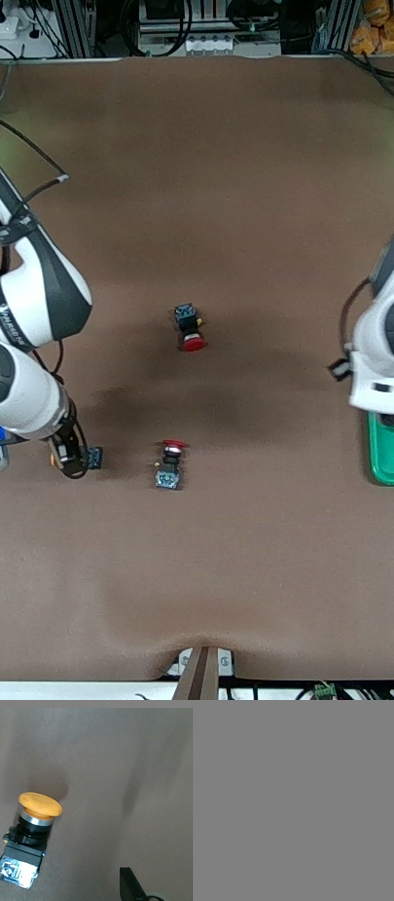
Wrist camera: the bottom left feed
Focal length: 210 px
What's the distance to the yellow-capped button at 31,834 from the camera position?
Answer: Around 17.3 centimetres
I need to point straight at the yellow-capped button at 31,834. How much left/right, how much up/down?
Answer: Left 2.3 centimetres, then up 2.7 centimetres
